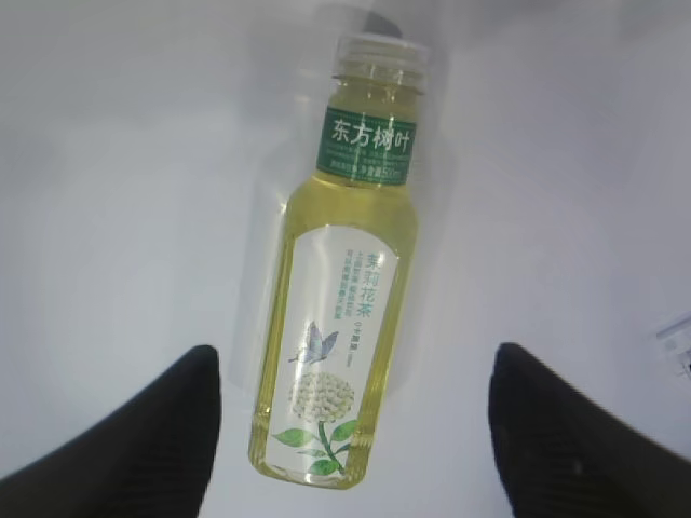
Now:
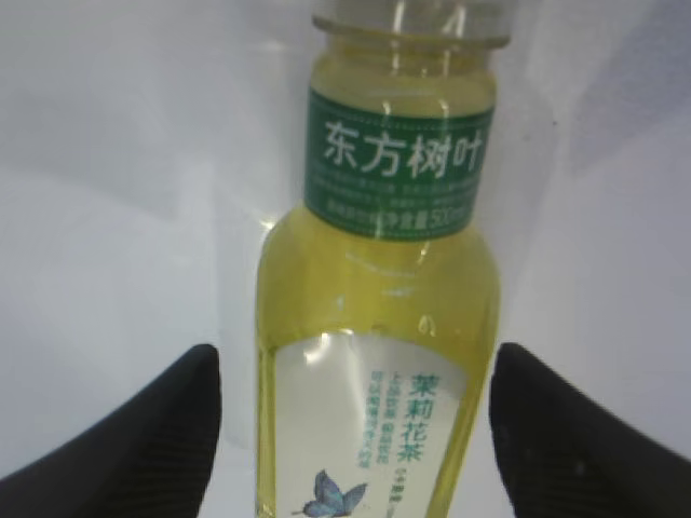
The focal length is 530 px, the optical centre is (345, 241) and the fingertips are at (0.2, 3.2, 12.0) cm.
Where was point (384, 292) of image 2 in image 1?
[356, 205]
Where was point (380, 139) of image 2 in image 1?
[360, 127]
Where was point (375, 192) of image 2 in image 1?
[356, 154]
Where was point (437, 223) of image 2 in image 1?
[386, 176]
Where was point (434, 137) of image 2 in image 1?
[386, 129]
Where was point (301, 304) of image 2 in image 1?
[312, 213]
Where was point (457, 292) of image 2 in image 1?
[394, 214]
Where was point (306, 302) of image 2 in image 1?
[315, 211]
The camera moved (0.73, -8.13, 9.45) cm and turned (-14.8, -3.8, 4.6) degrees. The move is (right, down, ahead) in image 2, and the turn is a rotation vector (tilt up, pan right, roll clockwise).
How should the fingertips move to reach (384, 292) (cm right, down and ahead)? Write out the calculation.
Same point in image 1: (356, 205)
Lens distortion: small
Without the rotation = (356, 205) rotated by (14.8, 3.8, -4.6) degrees = (384, 59)
Disparity in y = 59 - 292 = -233 px
Pixels from centre = 59 - 241 = -182 px
Depth = (focal length * move down - pixels from centre * move ahead) / disparity = (530 * (-8.13) - (-182) * 9.45) / (-233) = (-4308.9 - (-1719.9)) / (-233) = -2589 / (-233) = 11.1 cm
Right of the camera = (x - centre x) * depth / focal length = (384 - 345) * 11.1 / 530 = 0.8 cm
Down from the camera = (y - centre y) * depth / focal length = (292 - 241) * 11.1 / 530 = 1.1 cm
Offset = (right, down, depth) - fingertips = (0.8, 1.1, 11.1) - (0.2, 3.2, 12.0) = (0.6, -2.1, -0.9) cm
Between the fingers? no
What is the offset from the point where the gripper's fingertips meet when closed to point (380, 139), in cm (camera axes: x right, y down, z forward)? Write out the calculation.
Same point in image 1: (360, 127)
Lens distortion: small
Without the rotation = (360, 127) rotated by (14.8, 3.8, -4.6) degrees = (383, -31)
Disparity in y = -31 - 139 = -170 px
Pixels from centre = -31 - 241 = -272 px
Depth = (focal length * move down - pixels from centre * move ahead) / disparity = (530 * (-8.13) - (-272) * 9.45) / (-170) = (-4308.9 - (-2570.4)) / (-170) = -1738.5 / (-170) = 10.2 cm
Right of the camera = (x - centre x) * depth / focal length = (380 - 345) * 10.2 / 530 = 0.7 cm
Down from the camera = (y - centre y) * depth / focal length = (139 - 241) * 10.2 / 530 = -2.0 cm
Offset = (right, down, depth) - fingertips = (0.7, -2.0, 10.2) - (0.2, 3.2, 12.0) = (0.5, -5.2, -1.8) cm
Between the fingers? no
